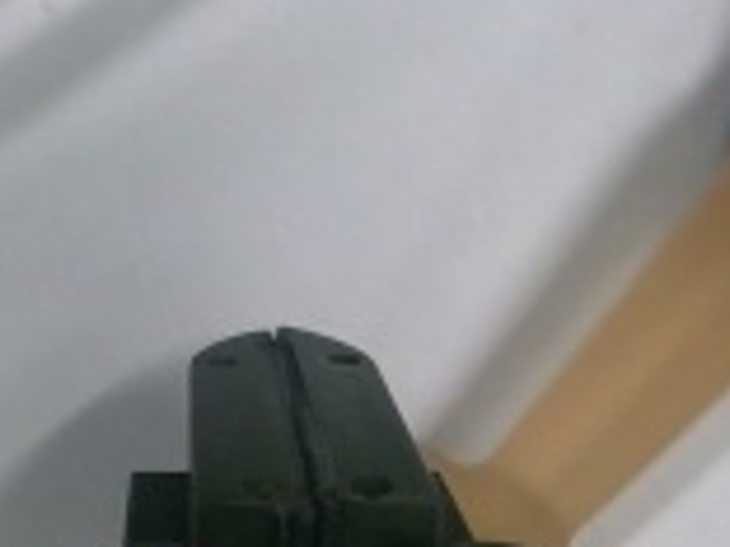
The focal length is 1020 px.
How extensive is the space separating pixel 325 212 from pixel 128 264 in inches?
0.99

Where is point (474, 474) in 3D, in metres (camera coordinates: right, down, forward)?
(0.010, 0.019, 0.099)

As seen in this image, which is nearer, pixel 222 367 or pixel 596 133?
pixel 222 367

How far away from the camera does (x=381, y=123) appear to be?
13.4 centimetres

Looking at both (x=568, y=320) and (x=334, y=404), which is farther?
(x=568, y=320)

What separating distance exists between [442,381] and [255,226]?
0.095ft

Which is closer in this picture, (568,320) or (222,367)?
(222,367)

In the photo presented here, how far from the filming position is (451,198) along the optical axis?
131mm

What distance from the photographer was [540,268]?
13.0cm

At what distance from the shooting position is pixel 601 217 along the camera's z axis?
0.441ft

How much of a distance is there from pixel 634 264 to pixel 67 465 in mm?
73

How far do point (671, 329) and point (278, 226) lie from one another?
0.046 meters

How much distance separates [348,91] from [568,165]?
0.097ft

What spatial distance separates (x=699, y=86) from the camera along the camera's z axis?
0.145 m

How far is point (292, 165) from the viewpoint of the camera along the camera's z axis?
5.08 inches

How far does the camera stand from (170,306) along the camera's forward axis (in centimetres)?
11.9

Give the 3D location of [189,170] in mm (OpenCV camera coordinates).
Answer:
(-22, -13, 126)

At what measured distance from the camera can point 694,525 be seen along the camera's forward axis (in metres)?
0.121

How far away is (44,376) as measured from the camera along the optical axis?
0.113 meters

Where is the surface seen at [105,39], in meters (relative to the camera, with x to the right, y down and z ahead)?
(-0.034, -0.031, 0.131)

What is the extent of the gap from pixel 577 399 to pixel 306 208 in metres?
0.040
